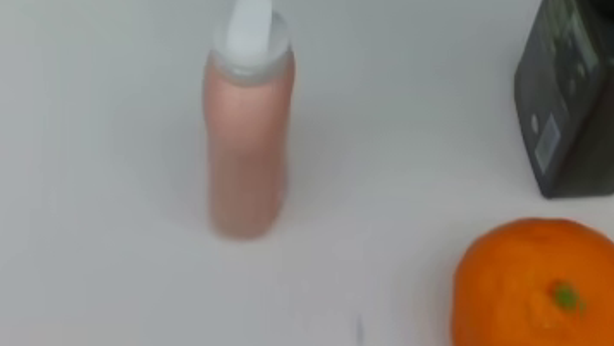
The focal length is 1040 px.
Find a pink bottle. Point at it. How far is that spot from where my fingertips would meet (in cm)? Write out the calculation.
Where the fingertips would meet: pixel (284, 297), depth ≈ 12.4 cm
Pink bottle: pixel (250, 121), depth ≈ 35.7 cm
Ahead = object depth - fingertip depth = 35.7 - 12.4 = 23.3 cm
Right of the fingertips ≈ -0.5 cm
Down from the fingertips ≈ -0.3 cm
Total distance = sqrt(ahead^2 + right^2 + down^2) = sqrt(23.3^2 + (-0.5)^2 + (-0.3)^2) = 23.3 cm
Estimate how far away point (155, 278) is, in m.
0.413
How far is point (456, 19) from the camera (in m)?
0.493
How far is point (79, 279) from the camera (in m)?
0.412
